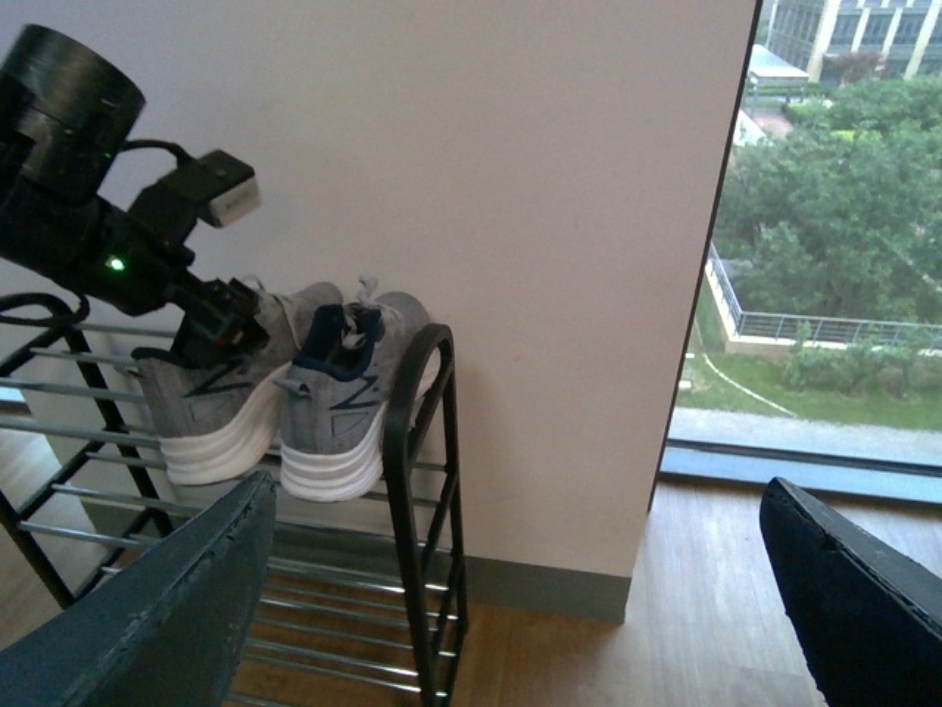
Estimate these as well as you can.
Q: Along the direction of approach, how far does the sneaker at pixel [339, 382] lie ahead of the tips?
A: Approx. 0.276 m.
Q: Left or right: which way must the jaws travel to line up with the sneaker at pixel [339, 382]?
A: Left, no doubt.
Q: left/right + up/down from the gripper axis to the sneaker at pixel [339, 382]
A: It's 0.103 m to the left and 0.151 m down in the gripper's frame.
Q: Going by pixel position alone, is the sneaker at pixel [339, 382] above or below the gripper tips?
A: In the camera image, the sneaker at pixel [339, 382] is above the gripper tips.
